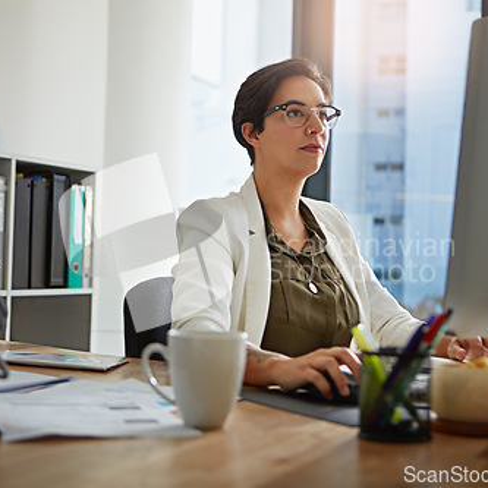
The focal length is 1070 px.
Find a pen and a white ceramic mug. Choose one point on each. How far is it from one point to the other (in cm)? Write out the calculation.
Pen: pixel (418, 361), depth ≈ 117.6 cm
White ceramic mug: pixel (201, 374), depth ≈ 118.6 cm
Gap in the image plane ≈ 23.9 cm
Depth gap = 118.6 − 117.6 = 1.0 cm
Distance = √(gap in the image plane² + depth gap²) = √(23.9² + 1.0²) = 23.9 cm
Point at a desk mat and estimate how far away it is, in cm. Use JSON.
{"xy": [304, 405], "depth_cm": 135.5}
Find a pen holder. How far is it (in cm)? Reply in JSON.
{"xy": [394, 397], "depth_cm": 118.0}
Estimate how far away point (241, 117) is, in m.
2.329
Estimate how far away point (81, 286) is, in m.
3.188
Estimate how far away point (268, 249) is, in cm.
210.1
